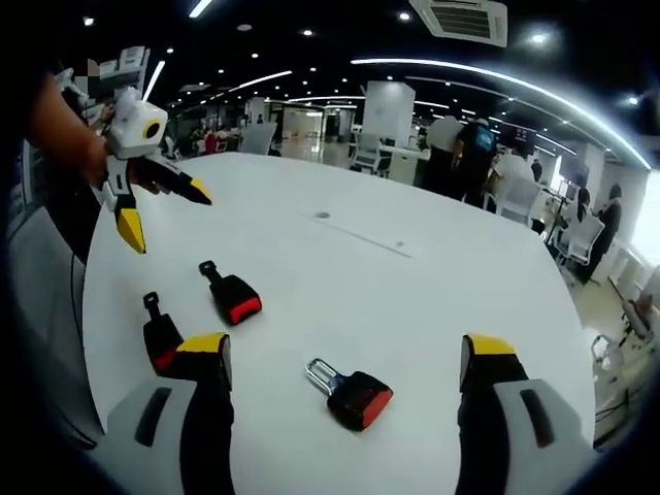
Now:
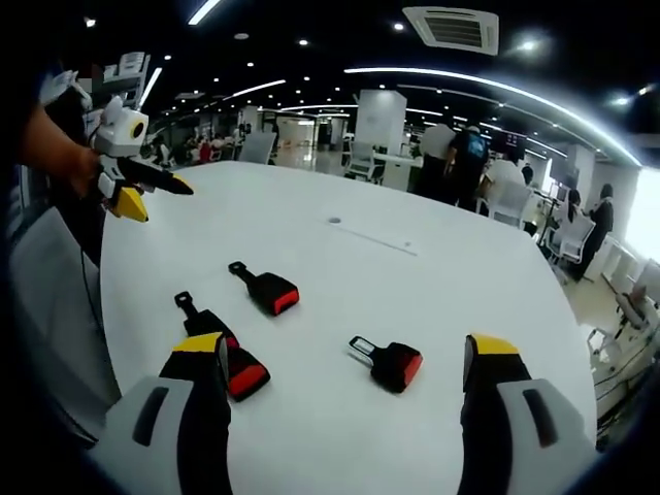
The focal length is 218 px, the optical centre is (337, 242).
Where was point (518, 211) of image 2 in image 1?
[526, 208]
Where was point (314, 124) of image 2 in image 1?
[322, 115]
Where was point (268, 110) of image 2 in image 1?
[275, 102]
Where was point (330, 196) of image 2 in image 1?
[325, 188]
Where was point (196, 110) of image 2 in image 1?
[202, 102]
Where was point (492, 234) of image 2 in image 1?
[498, 232]
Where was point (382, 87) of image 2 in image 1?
[389, 78]
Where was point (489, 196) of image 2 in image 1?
[497, 191]
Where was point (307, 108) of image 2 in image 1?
[315, 100]
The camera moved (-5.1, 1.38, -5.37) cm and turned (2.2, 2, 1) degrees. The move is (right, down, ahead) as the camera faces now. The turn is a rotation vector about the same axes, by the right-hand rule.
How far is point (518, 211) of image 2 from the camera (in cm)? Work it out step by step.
Match in image 1: (526, 208)
Lens distortion: too large to triangulate
Estimated depth: about 178.2 cm
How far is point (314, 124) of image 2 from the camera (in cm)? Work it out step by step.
Match in image 1: (322, 115)
Lens distortion: too large to triangulate
Estimated depth: about 589.2 cm
